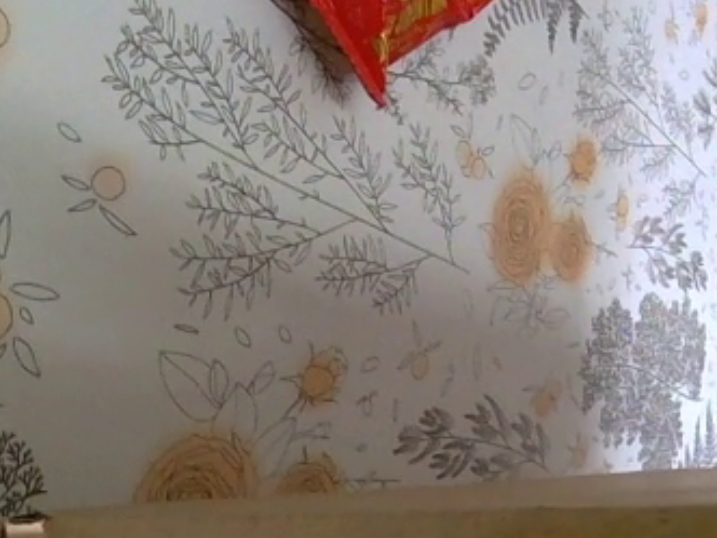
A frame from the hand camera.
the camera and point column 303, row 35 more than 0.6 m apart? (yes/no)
No

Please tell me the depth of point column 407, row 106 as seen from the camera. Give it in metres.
0.280 m

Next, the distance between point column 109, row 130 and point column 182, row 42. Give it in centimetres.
3.1 cm

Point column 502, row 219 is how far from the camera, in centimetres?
32.6 cm

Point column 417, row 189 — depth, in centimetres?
28.7 cm

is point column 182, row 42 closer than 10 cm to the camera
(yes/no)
No

